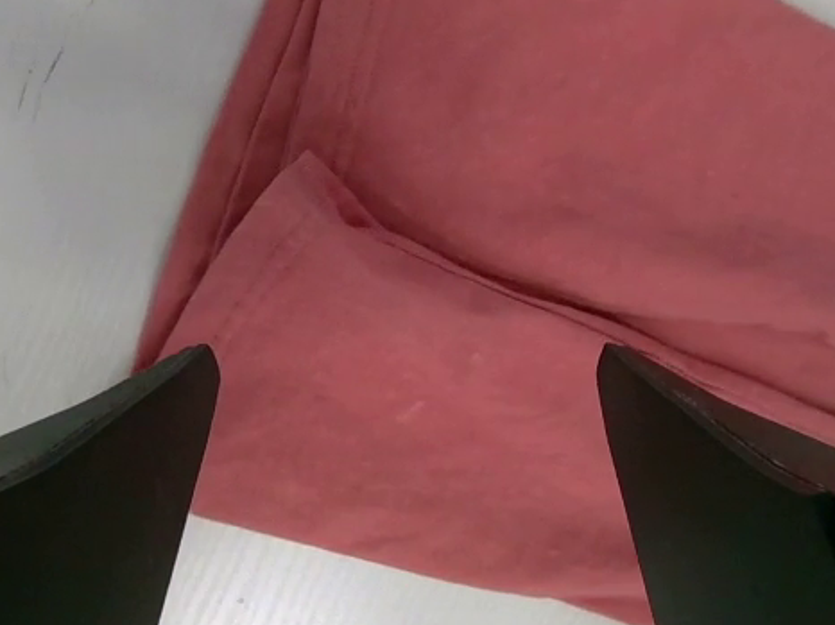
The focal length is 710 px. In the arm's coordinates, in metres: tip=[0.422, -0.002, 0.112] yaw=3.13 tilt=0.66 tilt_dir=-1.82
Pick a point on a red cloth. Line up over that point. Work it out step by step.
Red cloth: pixel (593, 142)
Going straight down, the gripper lands at: (360, 268)
Error right in the picture ≈ 0.082 m
Error up in the picture ≈ 0.040 m
Picture right, in the arm's axes = (cos(yaw), sin(yaw)) = (cos(3.13), sin(3.13)) = (-1.000, 0.012)
Picture up, in the arm's axes = (-sin(yaw), cos(yaw)) = (-0.012, -1.000)
Move = error right × picture right + error up × picture up = 0.082 × (-1.000, 0.012) + 0.040 × (-0.012, -1.000) = (-0.082, -0.039) m
New position = tip + move = (0.422, -0.002) + (-0.082, -0.039) = (0.340, -0.041) m
Length of the move = √((-0.082)² + (-0.039)²) = 0.091 m
Lined up to begin with (within 0.02 m)? 0.091 ≥ 0.02, so no
